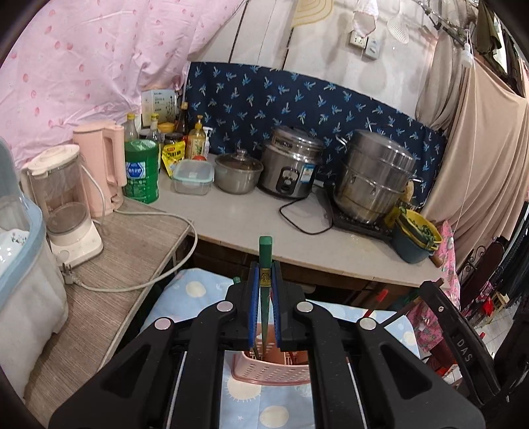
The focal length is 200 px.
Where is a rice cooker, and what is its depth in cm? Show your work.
Location: (291, 160)
Endpoints: (262, 157), (317, 168)
Size in pixels = √((317 − 262)² + (168 − 157)²) = 56 px
True size ≈ 22.1 cm
Depth = focal length × true size ÷ size in pixels = 200 × 22.1 ÷ 56 = 78.9 cm
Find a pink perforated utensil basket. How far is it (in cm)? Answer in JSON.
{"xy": [248, 370], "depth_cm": 23.6}
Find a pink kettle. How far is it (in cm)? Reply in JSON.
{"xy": [100, 140], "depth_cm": 33.8}
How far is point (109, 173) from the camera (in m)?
0.398
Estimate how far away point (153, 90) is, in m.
0.661
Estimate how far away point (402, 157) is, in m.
0.561
